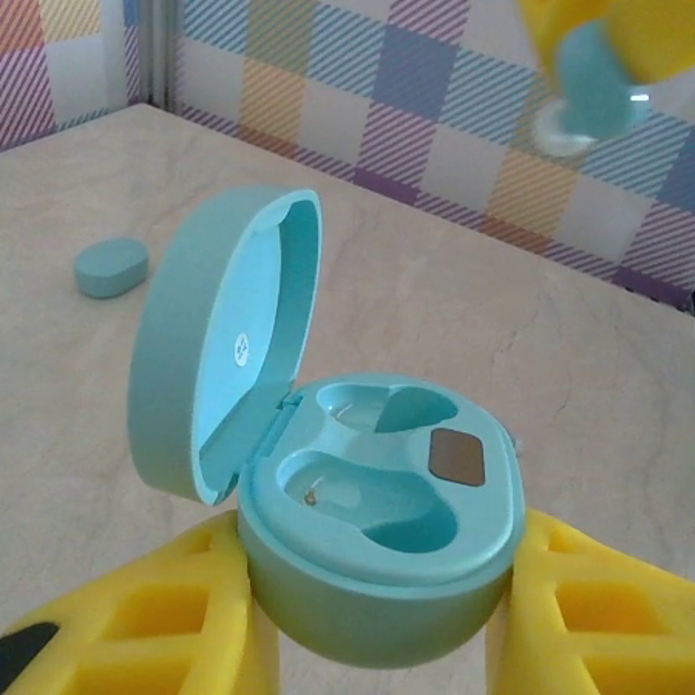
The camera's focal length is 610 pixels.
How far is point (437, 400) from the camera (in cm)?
11.3
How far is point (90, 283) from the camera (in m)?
0.453
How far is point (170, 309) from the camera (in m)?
0.062
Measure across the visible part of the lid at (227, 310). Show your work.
True size ≈ 4.0 cm
Edges: (182, 495), (258, 187)
Apparent size = √((258 - 182)² + (495 - 187)²) = 317 px
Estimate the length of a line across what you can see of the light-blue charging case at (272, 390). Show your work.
True size ≈ 5.7 cm
Edges: (164, 257), (470, 635)
Apparent size = √((470 - 164)² + (635 - 257)²) = 486 px
